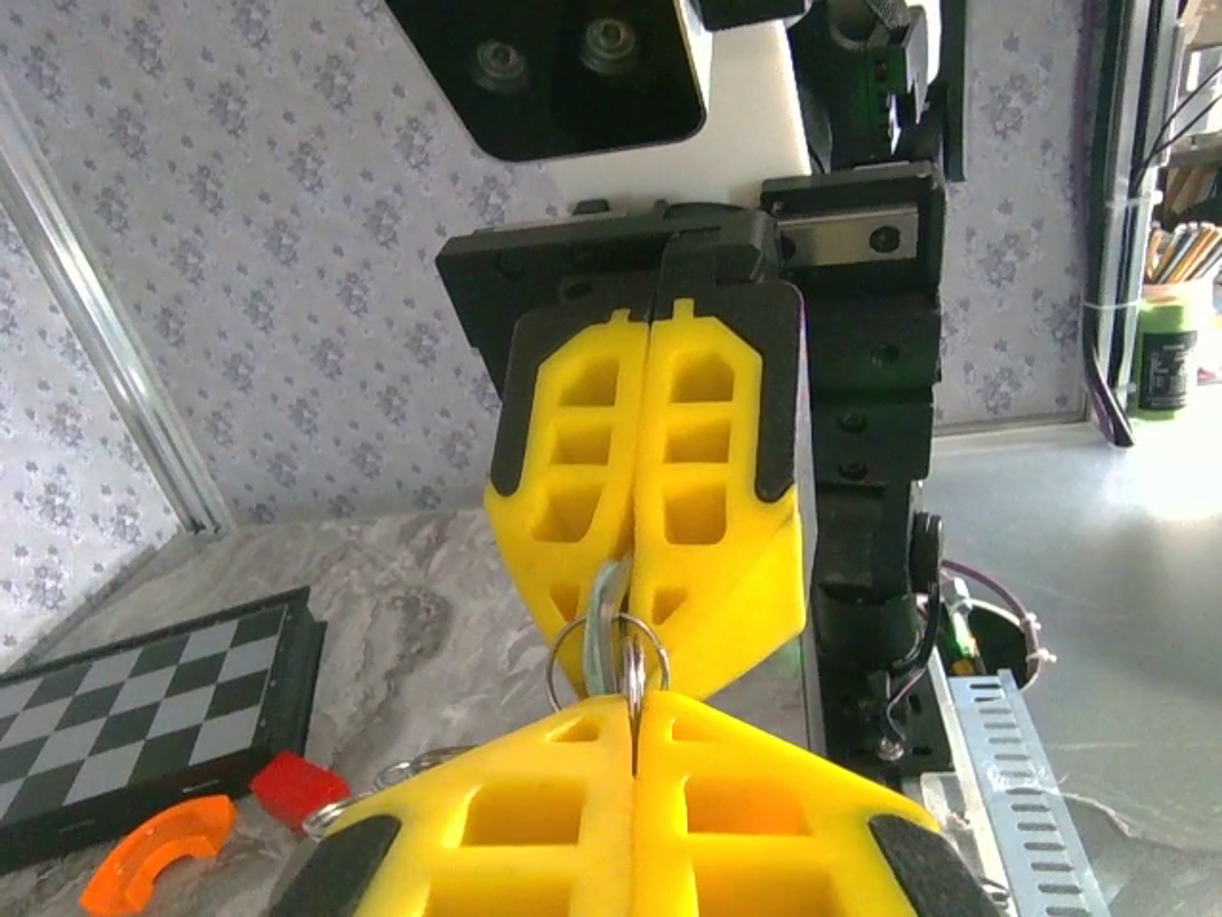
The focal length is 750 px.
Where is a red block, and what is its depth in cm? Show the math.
Location: (291, 788)
Endpoints: (273, 815), (320, 768)
Size in the image = sqrt((320 - 273)**2 + (815 - 768)**2) = 66 px
Actual size ~ 4.1 cm
Distance from the camera = focal length * actual size / size in the image = 750 * 4.1 / 66 = 46.6 cm
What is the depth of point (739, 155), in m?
0.147
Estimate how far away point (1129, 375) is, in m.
0.671
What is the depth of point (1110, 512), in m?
0.587
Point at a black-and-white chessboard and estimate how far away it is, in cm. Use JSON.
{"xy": [134, 726], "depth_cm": 52.8}
